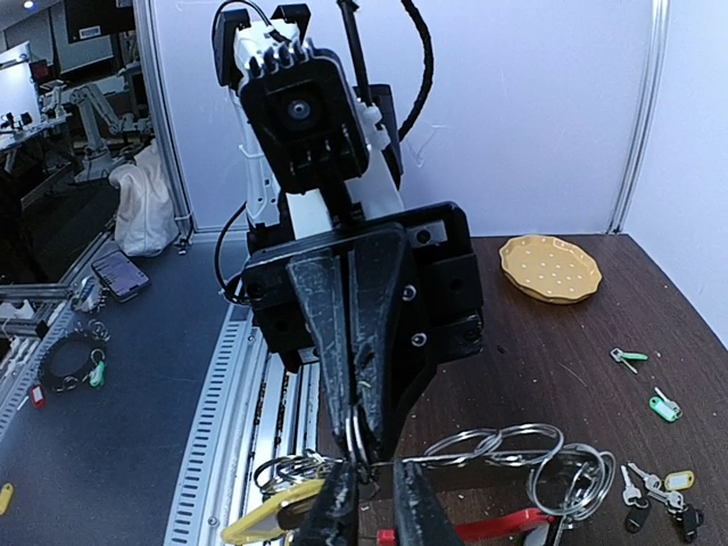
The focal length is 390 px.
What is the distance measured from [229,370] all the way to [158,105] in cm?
52.8

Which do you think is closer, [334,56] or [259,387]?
[334,56]

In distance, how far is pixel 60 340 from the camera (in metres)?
0.526

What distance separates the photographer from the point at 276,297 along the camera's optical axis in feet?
0.523

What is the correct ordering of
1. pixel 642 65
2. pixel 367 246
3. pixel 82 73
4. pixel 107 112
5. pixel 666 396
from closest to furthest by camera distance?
pixel 367 246 < pixel 666 396 < pixel 642 65 < pixel 107 112 < pixel 82 73

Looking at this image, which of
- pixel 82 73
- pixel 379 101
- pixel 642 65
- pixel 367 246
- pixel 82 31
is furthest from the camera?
pixel 82 73

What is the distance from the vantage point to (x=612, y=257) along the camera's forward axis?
2.295 feet

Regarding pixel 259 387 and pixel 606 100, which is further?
pixel 606 100

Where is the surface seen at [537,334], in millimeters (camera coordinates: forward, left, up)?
(542, -255, -98)

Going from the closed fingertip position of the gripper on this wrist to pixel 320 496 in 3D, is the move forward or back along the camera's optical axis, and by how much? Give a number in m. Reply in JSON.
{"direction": "back", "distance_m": 0.018}

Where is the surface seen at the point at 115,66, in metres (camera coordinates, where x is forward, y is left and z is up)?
(4.837, 4.210, 3.377)

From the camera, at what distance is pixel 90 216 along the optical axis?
268.2 centimetres

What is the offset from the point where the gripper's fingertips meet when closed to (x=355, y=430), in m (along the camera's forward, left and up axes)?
(0.001, 0.005, 0.014)

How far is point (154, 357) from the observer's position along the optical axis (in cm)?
51.2

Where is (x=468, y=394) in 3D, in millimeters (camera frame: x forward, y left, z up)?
(466, -126, -158)

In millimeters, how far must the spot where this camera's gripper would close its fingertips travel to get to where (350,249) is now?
83

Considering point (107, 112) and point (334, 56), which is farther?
point (107, 112)

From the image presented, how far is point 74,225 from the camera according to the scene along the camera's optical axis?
256.5 centimetres

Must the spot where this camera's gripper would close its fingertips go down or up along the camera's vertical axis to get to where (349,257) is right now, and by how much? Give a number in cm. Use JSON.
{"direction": "up", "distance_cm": 5.9}

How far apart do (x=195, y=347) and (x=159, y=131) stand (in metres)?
0.445

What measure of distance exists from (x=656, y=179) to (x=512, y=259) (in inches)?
16.07

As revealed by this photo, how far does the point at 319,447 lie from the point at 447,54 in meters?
0.665

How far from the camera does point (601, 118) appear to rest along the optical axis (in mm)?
687

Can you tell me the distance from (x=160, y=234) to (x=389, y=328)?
74.5 cm

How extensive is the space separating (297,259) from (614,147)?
0.864 metres

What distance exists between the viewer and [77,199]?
3.004 metres

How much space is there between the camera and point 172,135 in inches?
26.86
